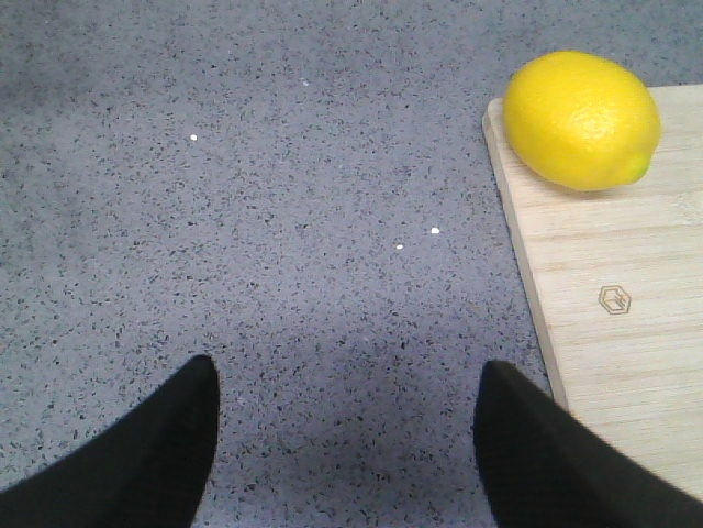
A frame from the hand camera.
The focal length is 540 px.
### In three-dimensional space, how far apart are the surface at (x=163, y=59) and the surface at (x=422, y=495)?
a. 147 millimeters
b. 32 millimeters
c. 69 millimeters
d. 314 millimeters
d

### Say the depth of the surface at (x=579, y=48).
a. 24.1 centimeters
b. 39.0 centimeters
b

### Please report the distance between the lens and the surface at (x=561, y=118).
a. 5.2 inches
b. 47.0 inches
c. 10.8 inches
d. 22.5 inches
c

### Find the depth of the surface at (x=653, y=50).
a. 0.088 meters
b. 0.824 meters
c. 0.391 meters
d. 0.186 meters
c

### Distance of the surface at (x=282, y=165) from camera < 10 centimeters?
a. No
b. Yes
a

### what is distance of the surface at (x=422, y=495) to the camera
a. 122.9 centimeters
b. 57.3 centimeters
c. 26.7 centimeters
c

